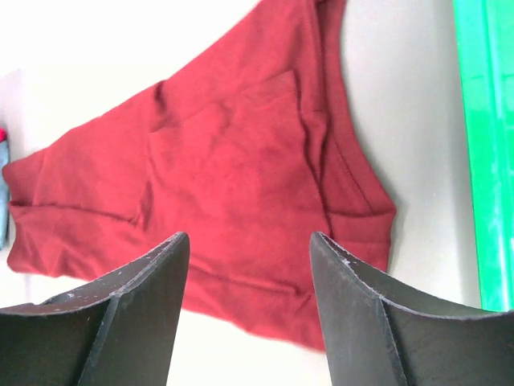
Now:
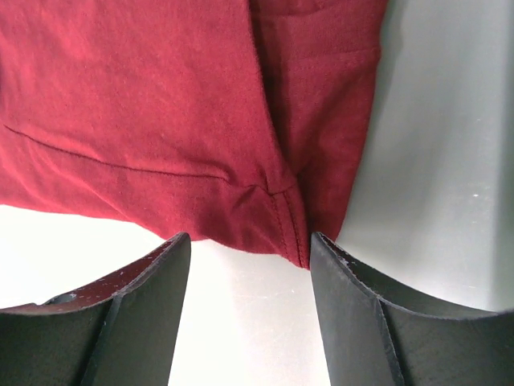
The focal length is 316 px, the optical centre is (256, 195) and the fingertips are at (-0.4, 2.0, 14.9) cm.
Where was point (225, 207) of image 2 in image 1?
[292, 310]
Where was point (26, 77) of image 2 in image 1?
[169, 217]
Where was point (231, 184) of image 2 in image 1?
[297, 295]
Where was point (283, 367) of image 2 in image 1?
out of view
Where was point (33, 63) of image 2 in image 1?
[176, 209]
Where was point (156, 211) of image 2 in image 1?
[245, 313]
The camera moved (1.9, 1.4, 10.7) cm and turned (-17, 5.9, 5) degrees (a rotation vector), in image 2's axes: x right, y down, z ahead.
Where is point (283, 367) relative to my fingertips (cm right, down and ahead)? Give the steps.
Same point in image 1: out of view, so can't triangulate
Estimated depth ≈ 19.8 cm
Right of the camera = (x - centre x) · depth / focal length = (283 - 256) · 19.8 / 316 = 1.7 cm
Down from the camera = (y - centre y) · depth / focal length = (367 - 195) · 19.8 / 316 = 10.8 cm
From the fingertips = (right, down, depth) - fingertips = (1.7, 10.8, 19.8) - (-0.4, 2.0, 14.9) = (2.1, 8.8, 4.9) cm
Between the fingers? no
